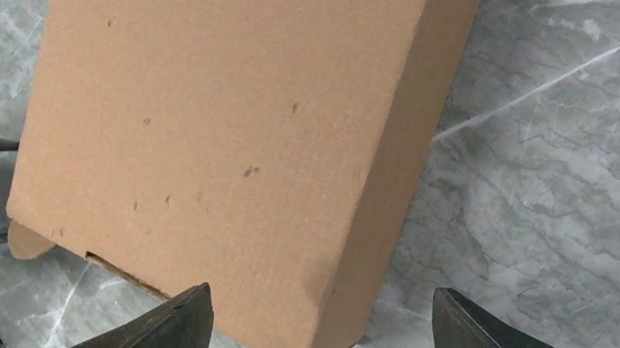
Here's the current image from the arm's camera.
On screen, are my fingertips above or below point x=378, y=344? Above
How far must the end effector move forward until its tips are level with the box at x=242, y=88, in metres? 0.081 m
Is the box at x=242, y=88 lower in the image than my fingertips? Nope
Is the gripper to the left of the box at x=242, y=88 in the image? Nope
